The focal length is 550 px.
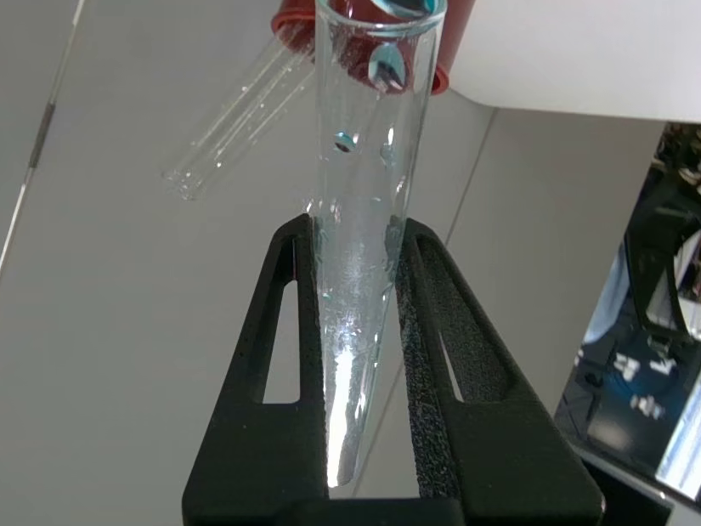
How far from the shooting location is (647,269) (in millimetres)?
2686

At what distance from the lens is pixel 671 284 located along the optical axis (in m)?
2.629

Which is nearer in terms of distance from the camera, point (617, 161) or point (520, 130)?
point (520, 130)

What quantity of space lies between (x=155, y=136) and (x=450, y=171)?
0.323m

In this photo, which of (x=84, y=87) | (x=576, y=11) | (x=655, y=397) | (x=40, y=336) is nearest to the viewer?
(x=576, y=11)

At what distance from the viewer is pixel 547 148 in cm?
69.1

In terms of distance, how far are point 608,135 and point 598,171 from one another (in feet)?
0.163

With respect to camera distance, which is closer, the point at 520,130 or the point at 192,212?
the point at 192,212

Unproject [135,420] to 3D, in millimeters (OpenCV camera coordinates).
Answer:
(-183, 133, 453)

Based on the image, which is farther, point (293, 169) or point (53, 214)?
point (293, 169)

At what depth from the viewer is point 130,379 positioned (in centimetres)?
44.0

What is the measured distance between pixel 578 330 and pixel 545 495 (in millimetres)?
861

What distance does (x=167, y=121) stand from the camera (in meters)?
0.401

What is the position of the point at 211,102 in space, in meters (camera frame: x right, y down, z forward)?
(-0.108, -0.125, 0.417)

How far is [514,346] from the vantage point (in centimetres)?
76.7

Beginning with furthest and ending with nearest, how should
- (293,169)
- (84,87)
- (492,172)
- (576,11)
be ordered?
(492,172), (293,169), (84,87), (576,11)

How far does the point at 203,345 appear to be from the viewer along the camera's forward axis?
474mm

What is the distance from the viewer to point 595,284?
0.858 m

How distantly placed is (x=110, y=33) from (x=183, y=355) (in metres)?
0.259

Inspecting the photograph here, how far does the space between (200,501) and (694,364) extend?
362.6 centimetres

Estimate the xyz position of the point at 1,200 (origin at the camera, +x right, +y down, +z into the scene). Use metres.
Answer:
(-0.233, -0.042, 0.346)

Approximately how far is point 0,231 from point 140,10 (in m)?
0.180

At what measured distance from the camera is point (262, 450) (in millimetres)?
74
